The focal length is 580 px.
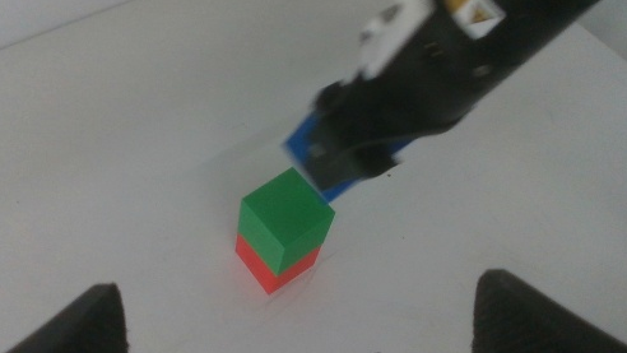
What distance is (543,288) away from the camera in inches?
21.28

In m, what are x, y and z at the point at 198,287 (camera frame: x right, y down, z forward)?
(-0.099, 0.095, 0.492)

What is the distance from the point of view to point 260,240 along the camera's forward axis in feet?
1.423

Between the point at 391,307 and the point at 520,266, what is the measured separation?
13.5 centimetres

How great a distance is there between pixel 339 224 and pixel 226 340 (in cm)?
15.5

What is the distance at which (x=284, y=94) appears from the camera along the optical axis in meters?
0.651

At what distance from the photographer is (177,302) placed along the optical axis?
48.1cm

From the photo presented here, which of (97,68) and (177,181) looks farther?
(97,68)

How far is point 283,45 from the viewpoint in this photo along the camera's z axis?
2.285ft

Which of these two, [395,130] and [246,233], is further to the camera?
[246,233]

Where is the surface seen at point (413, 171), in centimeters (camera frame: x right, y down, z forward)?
(10.3, -0.5, 60.1)

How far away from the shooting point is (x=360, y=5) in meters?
0.748

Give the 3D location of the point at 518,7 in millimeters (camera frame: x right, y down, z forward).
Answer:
(77, -64, 221)

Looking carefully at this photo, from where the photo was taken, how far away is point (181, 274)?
497 mm

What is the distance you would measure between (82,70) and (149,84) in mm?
74

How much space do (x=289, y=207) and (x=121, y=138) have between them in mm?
246

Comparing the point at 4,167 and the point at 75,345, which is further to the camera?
the point at 4,167

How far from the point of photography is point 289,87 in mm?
659

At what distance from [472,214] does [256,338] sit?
247 mm

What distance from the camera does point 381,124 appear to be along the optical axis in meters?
0.291

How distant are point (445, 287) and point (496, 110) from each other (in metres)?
0.237

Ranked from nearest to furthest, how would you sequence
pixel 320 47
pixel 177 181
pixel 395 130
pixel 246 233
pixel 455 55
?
pixel 455 55, pixel 395 130, pixel 246 233, pixel 177 181, pixel 320 47

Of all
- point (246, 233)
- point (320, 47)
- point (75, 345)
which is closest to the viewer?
point (75, 345)
